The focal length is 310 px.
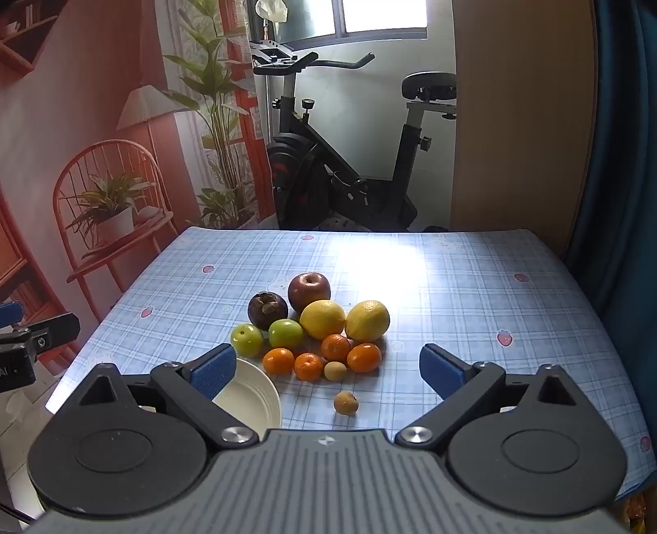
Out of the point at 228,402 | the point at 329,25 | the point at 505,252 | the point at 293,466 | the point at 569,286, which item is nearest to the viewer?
the point at 293,466

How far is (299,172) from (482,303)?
1.05m

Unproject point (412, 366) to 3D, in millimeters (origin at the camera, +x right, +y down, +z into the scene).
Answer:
(114, 123, 376)

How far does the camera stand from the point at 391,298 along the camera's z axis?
1.588 ft

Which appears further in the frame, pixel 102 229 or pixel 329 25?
pixel 329 25

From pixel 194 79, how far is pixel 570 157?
45.85 inches

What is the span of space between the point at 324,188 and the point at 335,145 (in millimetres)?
316

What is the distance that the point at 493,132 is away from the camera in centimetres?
54.0

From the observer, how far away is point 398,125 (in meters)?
1.26

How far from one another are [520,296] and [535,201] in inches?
10.76

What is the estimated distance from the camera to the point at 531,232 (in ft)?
1.94

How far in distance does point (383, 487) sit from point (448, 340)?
1.304 feet

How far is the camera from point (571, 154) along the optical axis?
1.462 feet

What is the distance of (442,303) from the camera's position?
0.46 meters

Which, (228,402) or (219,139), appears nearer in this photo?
(228,402)

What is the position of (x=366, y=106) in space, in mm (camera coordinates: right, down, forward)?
(194, -777, 1287)

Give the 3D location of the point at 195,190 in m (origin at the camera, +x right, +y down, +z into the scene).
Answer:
(-0.491, -0.307, 1.065)

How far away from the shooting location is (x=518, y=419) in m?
0.05

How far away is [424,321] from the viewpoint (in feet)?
1.43

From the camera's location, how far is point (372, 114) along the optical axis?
1.30 metres

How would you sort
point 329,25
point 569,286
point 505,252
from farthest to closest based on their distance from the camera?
point 329,25 → point 505,252 → point 569,286

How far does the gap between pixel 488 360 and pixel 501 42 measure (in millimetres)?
599

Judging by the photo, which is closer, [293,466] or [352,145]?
[293,466]
